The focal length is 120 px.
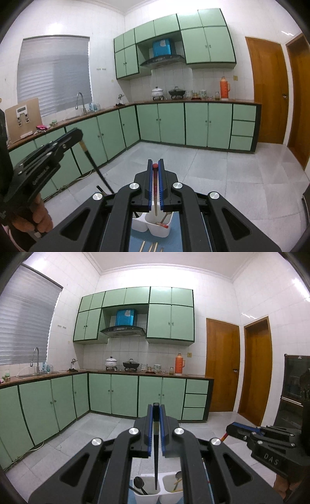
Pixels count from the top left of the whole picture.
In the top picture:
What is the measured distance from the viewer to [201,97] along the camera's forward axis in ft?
5.364

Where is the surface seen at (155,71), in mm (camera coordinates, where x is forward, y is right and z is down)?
(2297, 10, -1279)

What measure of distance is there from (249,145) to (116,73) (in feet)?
9.307

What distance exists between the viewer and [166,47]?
5.641 feet

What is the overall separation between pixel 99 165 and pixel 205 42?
2.365 meters

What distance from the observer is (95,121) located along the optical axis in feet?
4.777

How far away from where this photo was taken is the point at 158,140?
2.165m

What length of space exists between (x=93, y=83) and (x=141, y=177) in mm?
2286

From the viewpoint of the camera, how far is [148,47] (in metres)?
2.075

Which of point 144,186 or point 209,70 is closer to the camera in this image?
point 144,186

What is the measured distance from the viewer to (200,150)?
1755 mm

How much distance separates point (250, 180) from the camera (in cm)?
92.5

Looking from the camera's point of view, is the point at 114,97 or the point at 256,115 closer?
the point at 256,115

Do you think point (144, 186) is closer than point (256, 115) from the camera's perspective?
Yes

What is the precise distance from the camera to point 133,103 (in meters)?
2.199

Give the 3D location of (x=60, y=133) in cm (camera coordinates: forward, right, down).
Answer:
(103.4, -107.2, 1.0)

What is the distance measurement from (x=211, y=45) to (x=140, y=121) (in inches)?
71.54
